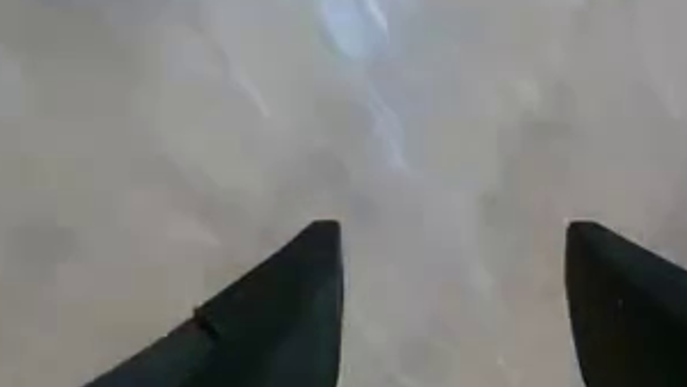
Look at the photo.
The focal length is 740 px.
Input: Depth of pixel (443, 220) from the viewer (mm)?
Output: 190 mm.
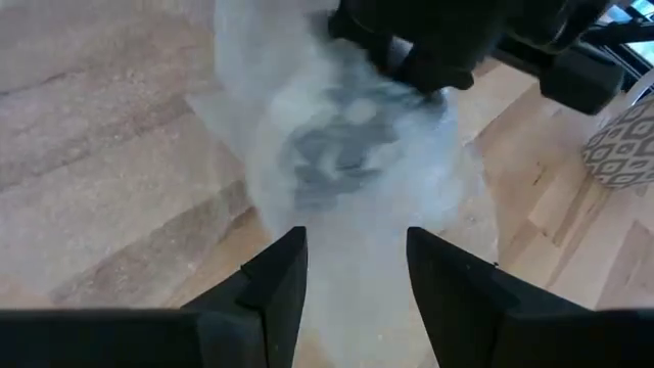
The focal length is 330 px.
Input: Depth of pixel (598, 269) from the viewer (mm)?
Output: 305 mm.
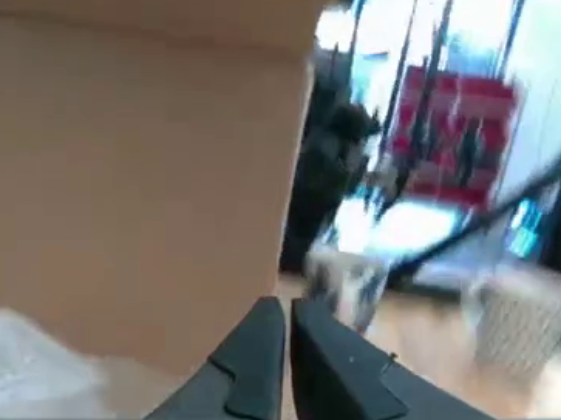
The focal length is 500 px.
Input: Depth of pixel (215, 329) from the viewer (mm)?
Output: 341 mm.
